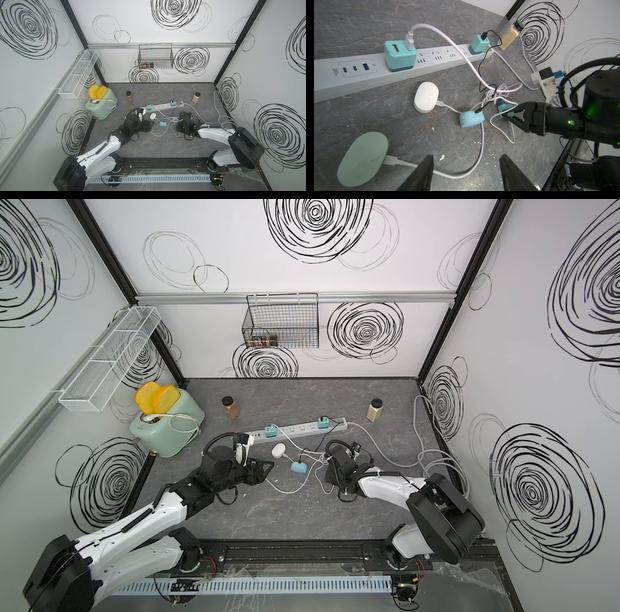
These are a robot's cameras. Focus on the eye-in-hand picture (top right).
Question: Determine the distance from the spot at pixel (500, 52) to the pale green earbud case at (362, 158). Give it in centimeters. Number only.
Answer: 49.9

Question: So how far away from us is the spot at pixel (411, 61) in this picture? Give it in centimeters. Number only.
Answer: 18.2

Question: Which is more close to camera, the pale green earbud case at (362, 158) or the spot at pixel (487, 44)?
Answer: pale green earbud case at (362, 158)

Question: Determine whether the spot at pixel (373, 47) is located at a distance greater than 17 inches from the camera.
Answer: No.

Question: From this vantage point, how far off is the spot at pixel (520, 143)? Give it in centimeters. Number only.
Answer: 31.5

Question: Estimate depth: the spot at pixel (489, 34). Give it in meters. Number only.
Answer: 0.480

